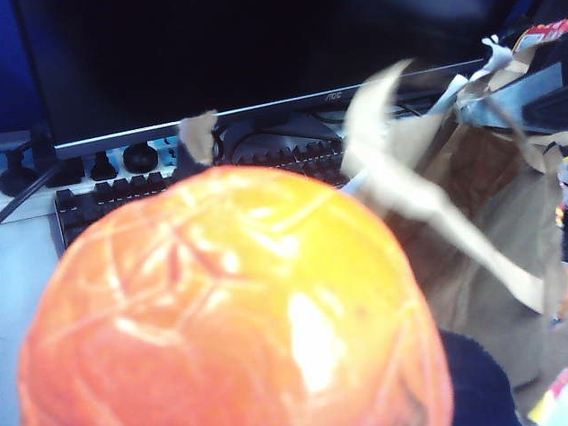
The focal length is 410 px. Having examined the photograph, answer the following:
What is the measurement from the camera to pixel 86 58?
1.033ft

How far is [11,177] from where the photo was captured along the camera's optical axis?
0.44 metres

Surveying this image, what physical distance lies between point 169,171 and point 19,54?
0.717 feet

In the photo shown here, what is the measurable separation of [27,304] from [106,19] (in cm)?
28.0

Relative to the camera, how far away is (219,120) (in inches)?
16.93

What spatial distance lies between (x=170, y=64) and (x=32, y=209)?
0.24 metres

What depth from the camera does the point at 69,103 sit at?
333mm

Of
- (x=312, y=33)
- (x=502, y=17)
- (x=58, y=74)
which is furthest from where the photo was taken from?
(x=502, y=17)

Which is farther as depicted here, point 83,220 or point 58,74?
point 83,220

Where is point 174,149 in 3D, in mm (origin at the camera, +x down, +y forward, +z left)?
(-84, 539, 144)

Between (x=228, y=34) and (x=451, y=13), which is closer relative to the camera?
(x=228, y=34)

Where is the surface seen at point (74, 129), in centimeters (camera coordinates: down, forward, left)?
(-7.1, 35.2, 17.8)

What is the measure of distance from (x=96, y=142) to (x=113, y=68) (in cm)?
7.1

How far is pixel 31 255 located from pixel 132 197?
4.60 inches

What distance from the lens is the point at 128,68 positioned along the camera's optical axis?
13.35 inches

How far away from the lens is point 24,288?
0.41 meters

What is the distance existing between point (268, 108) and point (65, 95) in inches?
8.01

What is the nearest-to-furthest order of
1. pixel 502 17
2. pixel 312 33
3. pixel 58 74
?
pixel 58 74, pixel 312 33, pixel 502 17

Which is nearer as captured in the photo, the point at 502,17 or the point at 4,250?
the point at 4,250

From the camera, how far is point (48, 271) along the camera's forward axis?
431 mm

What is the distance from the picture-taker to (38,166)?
44.0 cm

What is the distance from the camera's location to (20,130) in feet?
1.80

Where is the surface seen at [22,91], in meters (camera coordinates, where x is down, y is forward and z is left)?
(-0.153, 0.522, 0.330)
